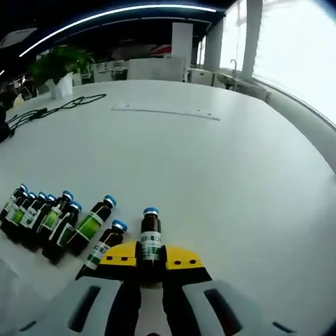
[request] Give me the range from the camera to the potted plant at (x=62, y=70). No need to be exact. Don't use digits.
[reply] four hundred sixty-two millimetres
[request] Is the white table at (x=220, y=168) at less than 300 millimetres from the camera? (yes/no)
[reply] yes
[request] which one is more distant the surface at (x=162, y=291) or the surface at (x=67, y=221)
[reply] the surface at (x=67, y=221)
